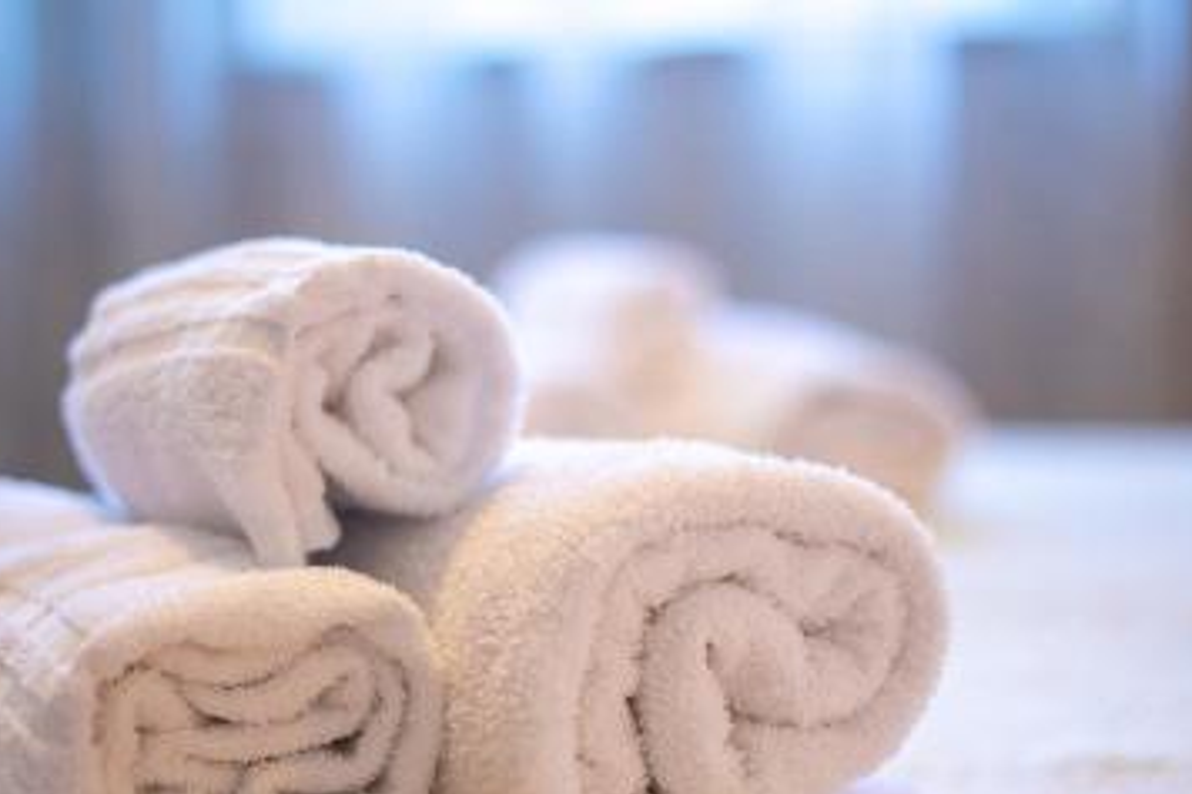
Can you tell if the blurred white object in background located at (718, 363) is closer to the camera than the stack of rolled towels located at (383, 634)? (Y/N) N.
Please compute the straight-line distance between the stack of rolled towels located at (383, 634) and the blurred white object in background located at (718, 363). Use a full sentence. The stack of rolled towels located at (383, 634) and the blurred white object in background located at (718, 363) are 97.8cm apart.
How far away does pixel (611, 584) sit from the point where this was shot? Use a full sentence. From where the picture was taken, pixel (611, 584) is about 104.0cm away.
What is the distance between the camera and the white terry cloth towel located at (128, 715)? Use a full sentence. Measured from the camera, the white terry cloth towel located at (128, 715) is 102.6cm away.
depth of pixel (855, 219) relative to pixel (416, 631), how much more
Use a full sentence. Measured from the camera, pixel (855, 219) sits behind pixel (416, 631) by 160.8cm.
Estimate, in the real 3D scene, the distance from pixel (611, 584) to the white terry cloth towel located at (128, 715). Use a full sentence. Between pixel (611, 584) and the white terry cloth towel located at (128, 715), the distance is 15.9cm.
Taking depth into account, what's the distance between pixel (416, 631) and pixel (108, 433)? Use a full sentence. Measured in 3D, the distance from pixel (416, 631) to pixel (108, 433) is 16.2cm.
